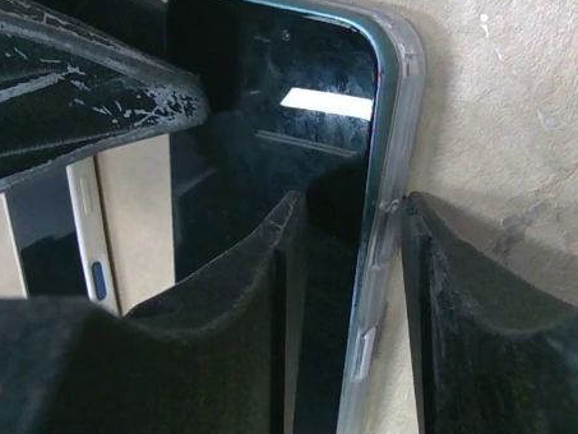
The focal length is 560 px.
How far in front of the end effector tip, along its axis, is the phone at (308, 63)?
roughly 2.2 cm
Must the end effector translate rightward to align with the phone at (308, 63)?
nope
